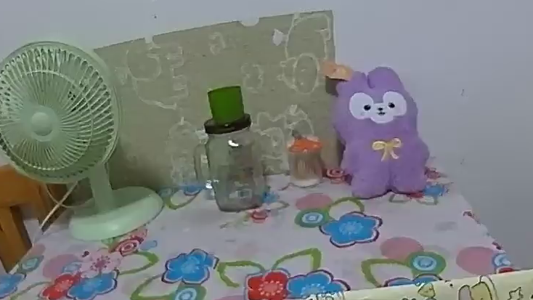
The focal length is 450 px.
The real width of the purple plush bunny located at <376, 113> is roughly 119 millimetres.
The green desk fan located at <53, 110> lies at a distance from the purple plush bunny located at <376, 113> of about 473 millimetres.
